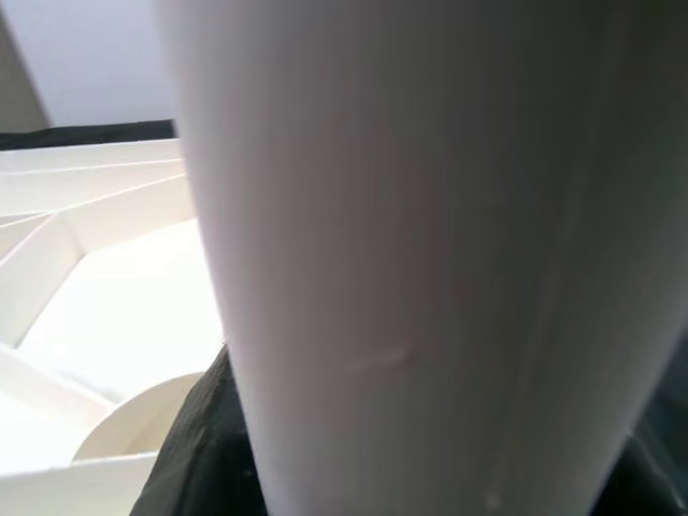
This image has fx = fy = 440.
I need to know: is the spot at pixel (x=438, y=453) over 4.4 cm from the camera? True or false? true
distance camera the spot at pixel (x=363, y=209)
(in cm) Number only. 4.8
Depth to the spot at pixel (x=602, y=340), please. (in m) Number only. 0.054
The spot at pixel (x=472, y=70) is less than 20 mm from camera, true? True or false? false
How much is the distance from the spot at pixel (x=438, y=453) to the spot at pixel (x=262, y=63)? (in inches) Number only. 2.1
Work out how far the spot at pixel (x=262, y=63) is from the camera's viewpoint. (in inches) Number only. 2.0
